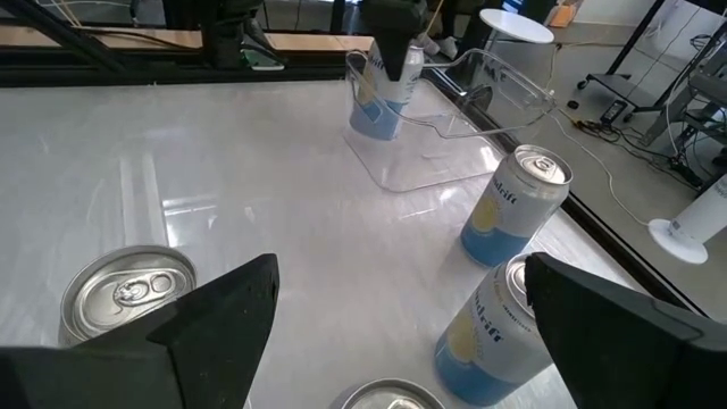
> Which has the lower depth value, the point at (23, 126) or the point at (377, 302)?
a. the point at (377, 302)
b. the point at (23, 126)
a. the point at (377, 302)
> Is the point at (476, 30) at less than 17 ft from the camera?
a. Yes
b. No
a. Yes
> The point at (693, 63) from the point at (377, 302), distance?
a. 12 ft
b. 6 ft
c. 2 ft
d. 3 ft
a. 12 ft
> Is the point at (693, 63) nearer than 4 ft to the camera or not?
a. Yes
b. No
b. No
